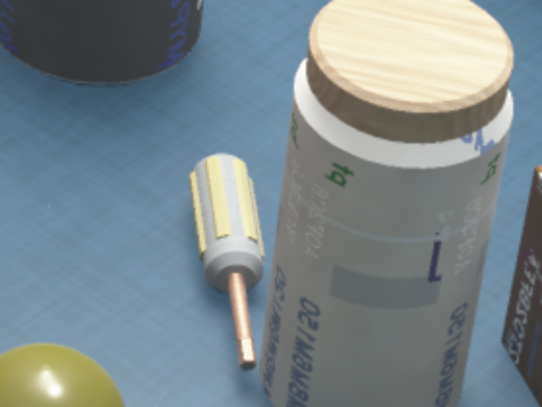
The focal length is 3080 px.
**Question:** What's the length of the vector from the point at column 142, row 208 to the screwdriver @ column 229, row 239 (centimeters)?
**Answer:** It's about 4.8 cm.

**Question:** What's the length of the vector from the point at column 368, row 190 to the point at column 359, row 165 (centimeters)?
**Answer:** It's about 0.9 cm.

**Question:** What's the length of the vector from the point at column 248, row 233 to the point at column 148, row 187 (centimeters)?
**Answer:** It's about 5.5 cm.

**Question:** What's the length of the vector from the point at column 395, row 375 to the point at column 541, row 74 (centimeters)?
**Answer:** It's about 20.7 cm.

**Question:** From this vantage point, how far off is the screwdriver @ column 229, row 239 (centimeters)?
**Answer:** That's 97.4 cm.

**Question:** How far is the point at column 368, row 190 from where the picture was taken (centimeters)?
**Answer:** It's about 86.4 cm away.

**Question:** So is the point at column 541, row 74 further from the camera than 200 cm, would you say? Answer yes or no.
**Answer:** no

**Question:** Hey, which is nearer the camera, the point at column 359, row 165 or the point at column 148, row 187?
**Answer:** The point at column 359, row 165, it seems.

